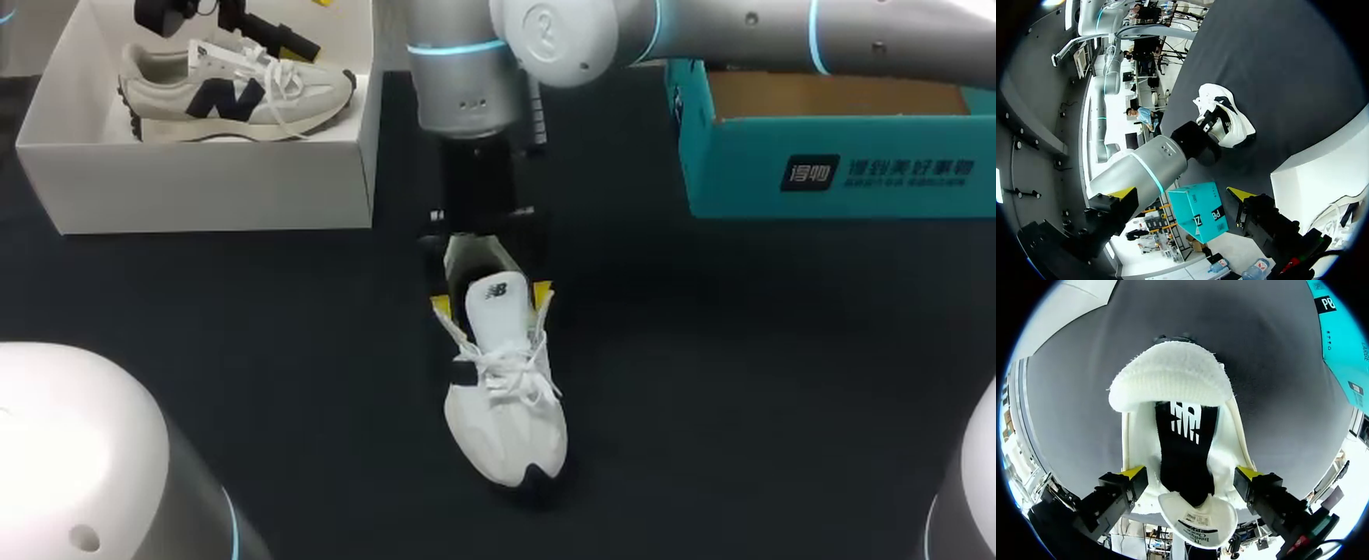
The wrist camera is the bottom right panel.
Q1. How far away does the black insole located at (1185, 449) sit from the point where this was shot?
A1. That's 13.7 centimeters.

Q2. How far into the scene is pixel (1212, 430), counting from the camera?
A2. I'd estimate 12.2 centimeters.

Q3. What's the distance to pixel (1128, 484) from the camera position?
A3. The camera is 6.7 centimeters from pixel (1128, 484).

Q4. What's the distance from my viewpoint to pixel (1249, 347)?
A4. It's 11.9 centimeters away.

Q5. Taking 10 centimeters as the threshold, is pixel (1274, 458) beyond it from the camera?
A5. Yep

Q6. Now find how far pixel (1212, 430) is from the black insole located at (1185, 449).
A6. 3.9 centimeters

